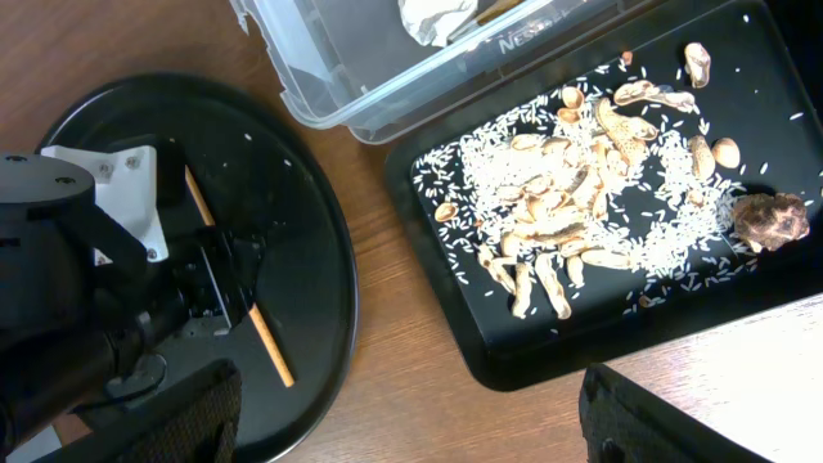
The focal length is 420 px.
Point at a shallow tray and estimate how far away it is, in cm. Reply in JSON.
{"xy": [518, 351], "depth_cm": 31.5}
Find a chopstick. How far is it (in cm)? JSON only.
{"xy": [201, 207], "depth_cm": 36.9}
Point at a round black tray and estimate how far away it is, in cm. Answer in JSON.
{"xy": [261, 179], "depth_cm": 35.2}
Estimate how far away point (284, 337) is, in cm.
36.3
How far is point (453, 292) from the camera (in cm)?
31.9
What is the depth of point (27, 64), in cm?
41.1
